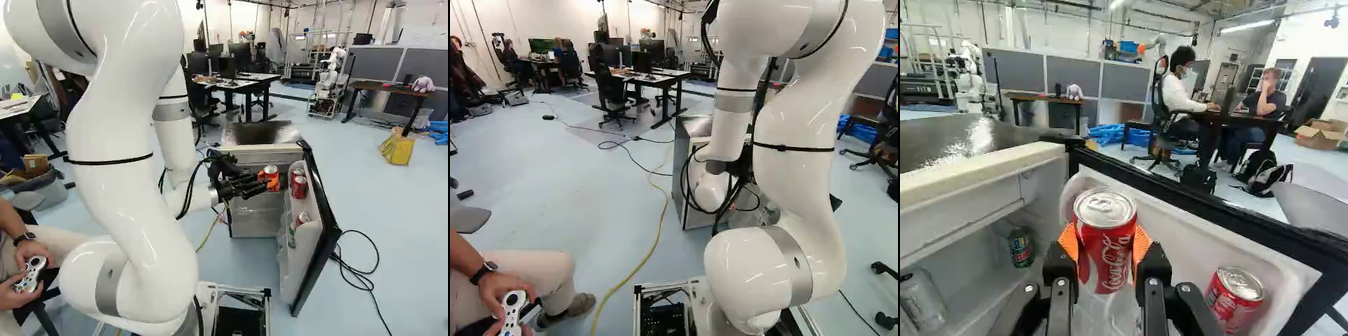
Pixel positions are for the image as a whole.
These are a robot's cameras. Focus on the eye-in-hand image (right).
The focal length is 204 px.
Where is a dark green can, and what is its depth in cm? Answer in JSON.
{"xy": [1021, 246], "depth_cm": 58.2}
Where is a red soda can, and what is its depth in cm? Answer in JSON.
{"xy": [1105, 241], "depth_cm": 16.9}
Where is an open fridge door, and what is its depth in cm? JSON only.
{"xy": [1209, 208], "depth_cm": 29.1}
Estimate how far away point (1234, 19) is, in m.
6.297
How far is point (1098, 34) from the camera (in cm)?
652.1
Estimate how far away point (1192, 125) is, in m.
2.311
